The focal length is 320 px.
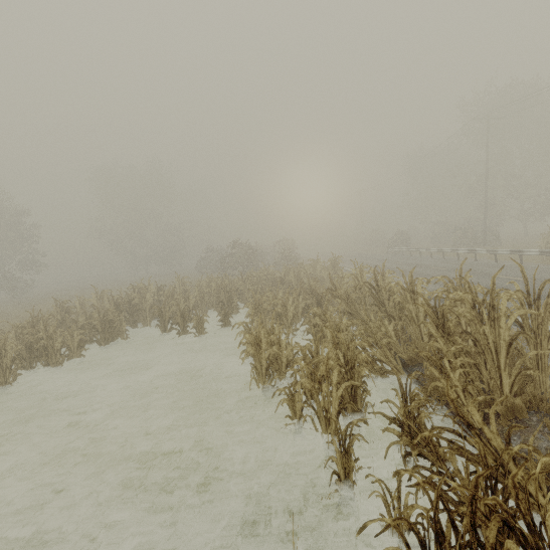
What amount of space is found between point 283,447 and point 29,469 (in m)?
4.73

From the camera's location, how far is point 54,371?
11316 mm

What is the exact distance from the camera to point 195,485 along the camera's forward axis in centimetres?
530

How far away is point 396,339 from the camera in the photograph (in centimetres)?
720

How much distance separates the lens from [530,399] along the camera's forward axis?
15.1 feet

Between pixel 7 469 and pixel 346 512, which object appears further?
pixel 7 469

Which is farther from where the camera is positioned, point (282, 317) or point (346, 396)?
point (282, 317)

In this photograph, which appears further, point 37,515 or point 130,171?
point 130,171

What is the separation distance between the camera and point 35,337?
10293mm

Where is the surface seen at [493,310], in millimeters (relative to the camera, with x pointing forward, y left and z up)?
(4487, -3153, -503)

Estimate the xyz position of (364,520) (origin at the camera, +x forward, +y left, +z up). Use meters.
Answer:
(4.17, -1.15, -3.09)

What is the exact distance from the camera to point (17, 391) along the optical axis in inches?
397

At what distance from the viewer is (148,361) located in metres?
11.5

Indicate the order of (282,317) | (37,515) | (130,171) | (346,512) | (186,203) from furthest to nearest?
1. (186,203)
2. (130,171)
3. (282,317)
4. (37,515)
5. (346,512)

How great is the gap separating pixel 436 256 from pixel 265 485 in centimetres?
2796

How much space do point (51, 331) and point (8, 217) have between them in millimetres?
27819

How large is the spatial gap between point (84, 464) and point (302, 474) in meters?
4.09

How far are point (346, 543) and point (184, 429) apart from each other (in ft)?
13.4

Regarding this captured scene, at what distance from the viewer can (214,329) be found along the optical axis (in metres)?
14.5

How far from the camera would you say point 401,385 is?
4.45 metres

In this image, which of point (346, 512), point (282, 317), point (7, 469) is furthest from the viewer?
point (282, 317)
